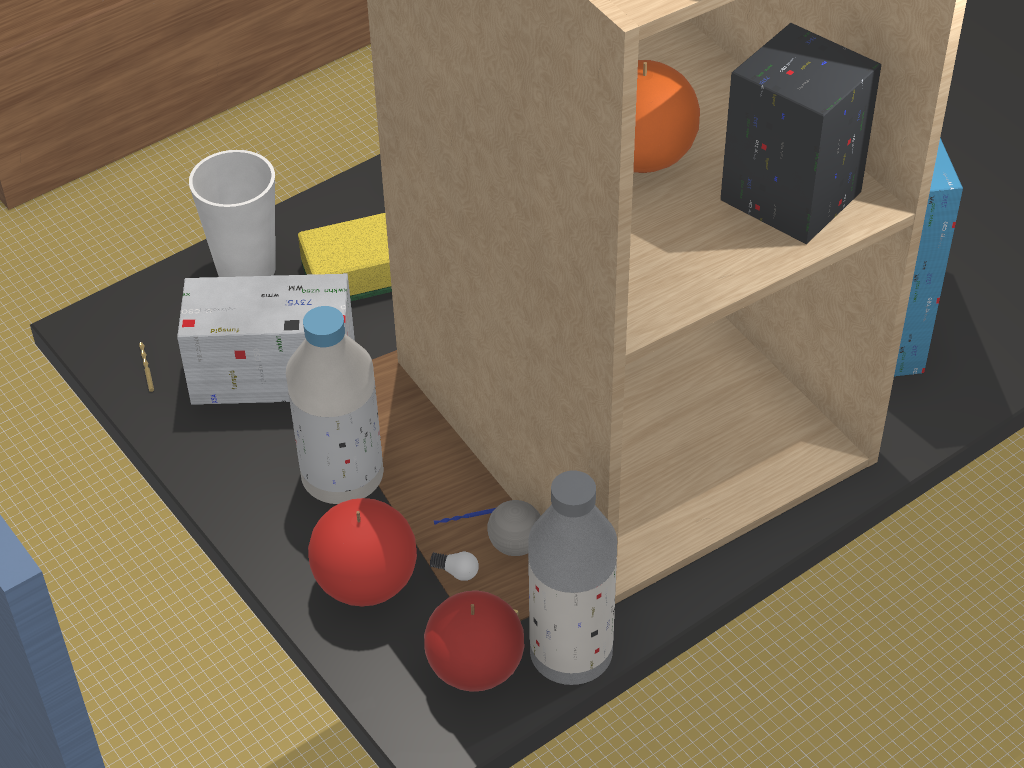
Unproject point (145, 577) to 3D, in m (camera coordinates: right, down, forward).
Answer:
(-0.467, 0.247, 2.453)

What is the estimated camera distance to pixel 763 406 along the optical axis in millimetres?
1567

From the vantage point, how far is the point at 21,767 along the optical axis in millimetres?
1216

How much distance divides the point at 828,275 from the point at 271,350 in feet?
1.458

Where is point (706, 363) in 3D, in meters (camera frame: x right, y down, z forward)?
(0.162, -0.017, 1.601)

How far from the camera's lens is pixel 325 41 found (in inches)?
122.80

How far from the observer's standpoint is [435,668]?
53.99 inches

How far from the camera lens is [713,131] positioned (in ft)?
4.584

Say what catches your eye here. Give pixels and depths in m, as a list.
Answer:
- box (798,131): 1.254 m

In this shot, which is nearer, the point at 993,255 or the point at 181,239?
the point at 993,255

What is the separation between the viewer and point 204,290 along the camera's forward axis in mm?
1565

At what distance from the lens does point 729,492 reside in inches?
59.33

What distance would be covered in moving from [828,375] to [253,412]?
0.469m

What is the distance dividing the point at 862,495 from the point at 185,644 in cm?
112.5

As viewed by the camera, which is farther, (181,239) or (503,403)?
(181,239)

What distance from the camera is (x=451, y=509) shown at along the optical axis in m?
1.512

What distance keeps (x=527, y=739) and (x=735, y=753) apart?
3.091 ft

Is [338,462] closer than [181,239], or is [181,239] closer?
[338,462]
